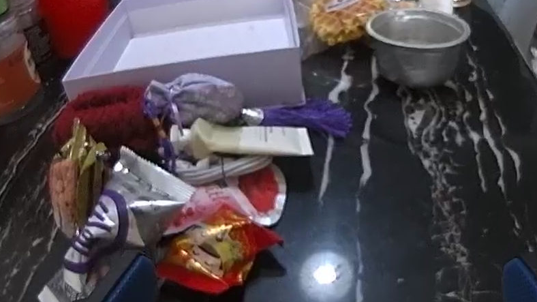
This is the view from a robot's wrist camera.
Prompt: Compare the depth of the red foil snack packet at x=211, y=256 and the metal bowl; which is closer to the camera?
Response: red foil snack packet

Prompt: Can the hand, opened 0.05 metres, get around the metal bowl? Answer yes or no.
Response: No.

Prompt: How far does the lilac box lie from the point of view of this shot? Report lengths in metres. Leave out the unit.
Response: 0.514

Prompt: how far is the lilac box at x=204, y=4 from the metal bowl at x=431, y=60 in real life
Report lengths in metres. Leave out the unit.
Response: 0.316

